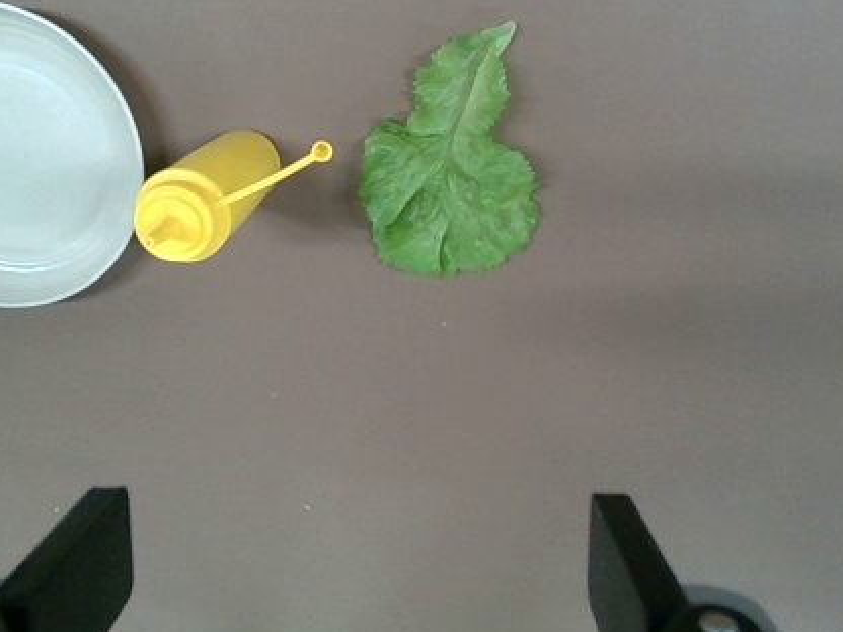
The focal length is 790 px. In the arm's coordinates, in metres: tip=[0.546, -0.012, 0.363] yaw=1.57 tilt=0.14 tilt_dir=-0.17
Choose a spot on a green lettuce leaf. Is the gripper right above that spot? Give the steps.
Green lettuce leaf: at (446, 193)
Spot straight below the gripper: (408, 184)
Gap right in the image: about 0.025 m
Gap up in the image: about -0.007 m
Image right, in the arm's axes = (cos(yaw), sin(yaw)) = (cos(1.57), sin(1.57)) = (0.001, 1.000)
Image up, in the arm's axes = (-sin(yaw), cos(yaw)) = (-1.000, 0.001)
Move = gap right * image right + gap up * image up = 0.025 * (0.001, 1.000) + (-0.007) * (-1.000, 0.001) = (0.007, 0.025) m
New position = tip + move = (0.546, -0.012) + (0.007, 0.025) = (0.553, 0.013) m
Distance to move = sqrt(0.007^2 + 0.025^2) = 0.026 m
Lined up (within 0.02 m)? 0.026 >= 0.02, so no
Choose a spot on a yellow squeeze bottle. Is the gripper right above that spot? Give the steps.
Yellow squeeze bottle: at (191, 207)
Spot straight below the gripper: (408, 184)
Gap right in the image: about -0.097 m
Gap up in the image: about 0.017 m, ignoring height (the point only appears below the landing spot because of the viewpoint)
Image right, in the arm's axes = (cos(yaw), sin(yaw)) = (cos(1.57), sin(1.57)) = (0.001, 1.000)
Image up, in the arm's axes = (-sin(yaw), cos(yaw)) = (-1.000, 0.001)
Move = gap right * image right + gap up * image up = -0.097 * (0.001, 1.000) + 0.017 * (-1.000, 0.001) = (-0.017, -0.097) m
New position = tip + move = (0.546, -0.012) + (-0.017, -0.097) = (0.529, -0.109) m
Distance to move = sqrt((-0.017)^2 + (-0.097)^2) = 0.098 m
Lined up (within 0.02 m)? 0.098 >= 0.02, so no
